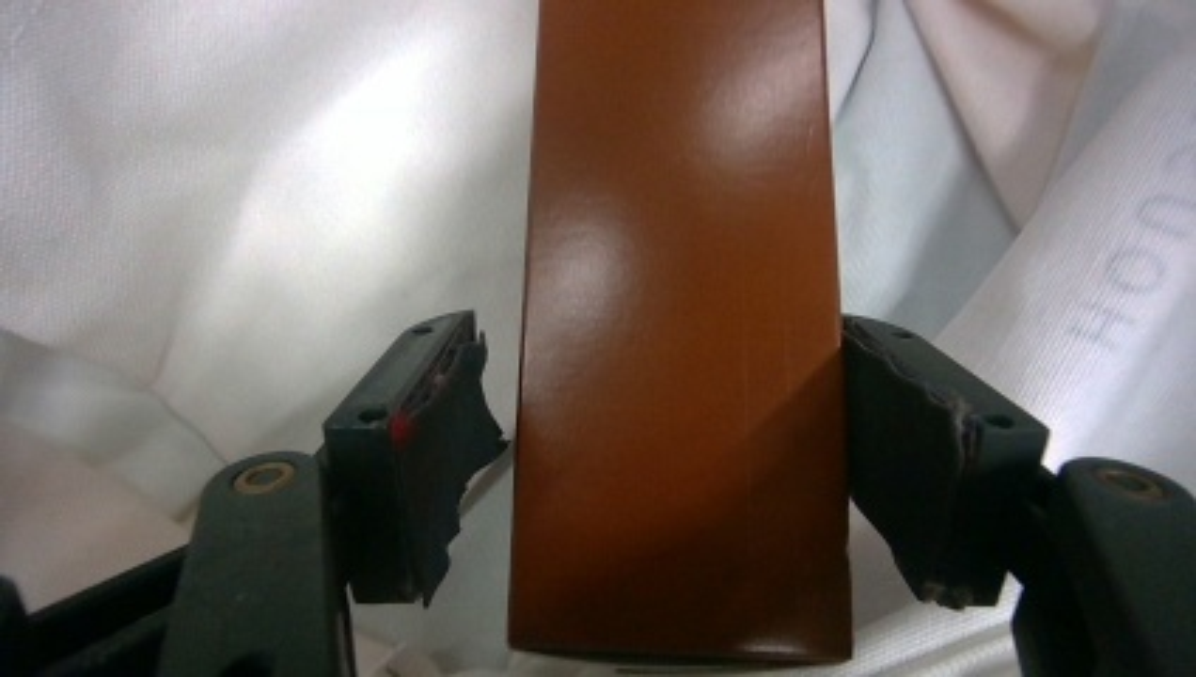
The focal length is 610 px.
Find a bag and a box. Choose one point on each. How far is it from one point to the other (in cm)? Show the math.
Bag: at (255, 181), depth: about 14.6 cm
Box: at (684, 325), depth: about 8.3 cm
Gap across the image: about 10.1 cm
Depth gap = 14.6 - 8.3 = 6.3 cm
Straight-line distance = sqrt(gap across the image^2 + depth gap^2) = sqrt(10.1^2 + 6.3^2) = 11.9 cm
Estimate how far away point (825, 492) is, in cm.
7.9
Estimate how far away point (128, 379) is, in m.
0.148
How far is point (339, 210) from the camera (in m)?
0.155
